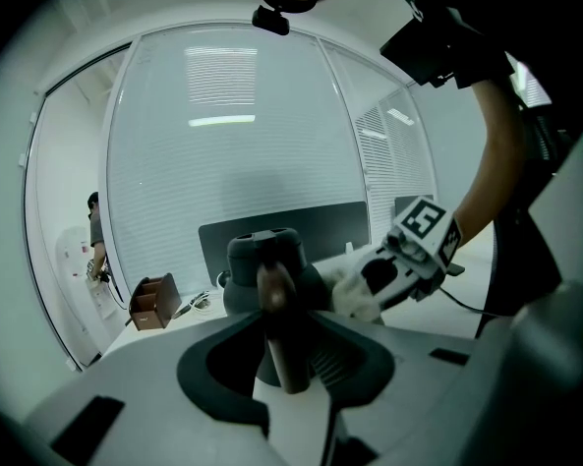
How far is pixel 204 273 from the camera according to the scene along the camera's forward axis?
0.505 m

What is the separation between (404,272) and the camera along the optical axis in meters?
0.178

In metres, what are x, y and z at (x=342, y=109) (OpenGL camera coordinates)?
(0.304, 0.721, -0.710)

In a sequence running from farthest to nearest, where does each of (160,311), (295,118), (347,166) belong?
(347,166)
(295,118)
(160,311)

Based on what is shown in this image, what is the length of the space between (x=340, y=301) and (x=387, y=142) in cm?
117.1

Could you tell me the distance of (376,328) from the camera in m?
0.062

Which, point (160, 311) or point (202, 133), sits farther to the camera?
point (202, 133)

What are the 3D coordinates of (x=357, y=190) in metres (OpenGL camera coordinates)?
(0.354, 0.231, -0.754)

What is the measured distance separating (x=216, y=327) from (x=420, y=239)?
9.24 inches

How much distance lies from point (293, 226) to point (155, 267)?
1.874ft

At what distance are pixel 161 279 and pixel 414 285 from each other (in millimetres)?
602

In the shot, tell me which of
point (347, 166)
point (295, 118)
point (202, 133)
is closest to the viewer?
point (202, 133)

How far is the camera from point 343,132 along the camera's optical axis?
713mm

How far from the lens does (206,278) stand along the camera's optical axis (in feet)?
1.664

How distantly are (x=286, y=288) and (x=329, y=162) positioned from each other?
727 millimetres

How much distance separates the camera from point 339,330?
0.068 metres

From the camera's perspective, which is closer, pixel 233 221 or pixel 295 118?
pixel 233 221

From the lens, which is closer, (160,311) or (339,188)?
(160,311)

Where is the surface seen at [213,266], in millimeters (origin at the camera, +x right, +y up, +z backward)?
(-284, -124, -496)

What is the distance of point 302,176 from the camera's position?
2.085ft

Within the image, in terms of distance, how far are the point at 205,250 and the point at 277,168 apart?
0.429m

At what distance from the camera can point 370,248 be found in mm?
735

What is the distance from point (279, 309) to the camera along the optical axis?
0.295 feet
